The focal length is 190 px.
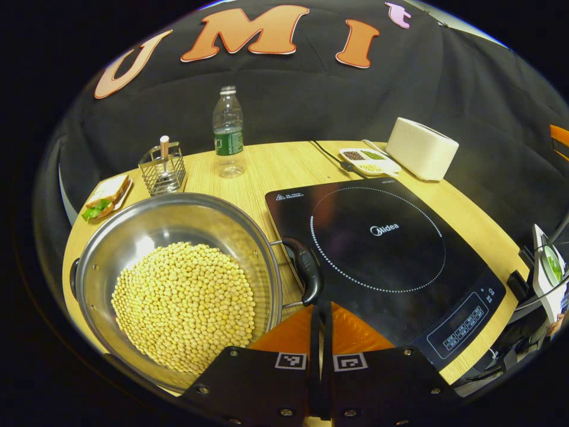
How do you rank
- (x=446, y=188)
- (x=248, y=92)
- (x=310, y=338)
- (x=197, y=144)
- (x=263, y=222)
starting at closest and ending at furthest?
1. (x=310, y=338)
2. (x=263, y=222)
3. (x=446, y=188)
4. (x=248, y=92)
5. (x=197, y=144)

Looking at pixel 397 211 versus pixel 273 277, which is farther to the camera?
pixel 397 211

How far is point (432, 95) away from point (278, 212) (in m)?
0.943

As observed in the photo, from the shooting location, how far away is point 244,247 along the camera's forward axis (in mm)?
215

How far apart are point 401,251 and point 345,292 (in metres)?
0.095

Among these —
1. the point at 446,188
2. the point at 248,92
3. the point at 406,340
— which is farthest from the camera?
the point at 248,92

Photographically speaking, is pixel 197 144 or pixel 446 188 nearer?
pixel 446 188

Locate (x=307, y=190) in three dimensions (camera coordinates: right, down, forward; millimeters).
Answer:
(34, -40, 279)

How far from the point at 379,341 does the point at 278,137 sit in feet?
2.360

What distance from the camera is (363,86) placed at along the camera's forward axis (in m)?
0.527

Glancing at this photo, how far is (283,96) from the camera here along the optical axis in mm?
544

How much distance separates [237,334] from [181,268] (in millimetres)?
118

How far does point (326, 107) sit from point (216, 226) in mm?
641

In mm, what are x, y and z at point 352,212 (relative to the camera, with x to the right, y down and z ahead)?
(91, -3, 241)

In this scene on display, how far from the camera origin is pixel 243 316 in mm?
171

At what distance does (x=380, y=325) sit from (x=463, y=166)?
96.7 cm

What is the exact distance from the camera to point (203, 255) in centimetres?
23.0

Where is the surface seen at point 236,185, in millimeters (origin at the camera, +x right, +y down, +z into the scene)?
(-109, -71, 410)

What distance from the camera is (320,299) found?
150mm

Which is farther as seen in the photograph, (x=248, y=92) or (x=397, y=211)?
(x=248, y=92)

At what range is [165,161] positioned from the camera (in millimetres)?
300

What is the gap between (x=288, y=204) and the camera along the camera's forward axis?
252mm

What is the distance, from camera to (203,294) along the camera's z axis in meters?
0.188
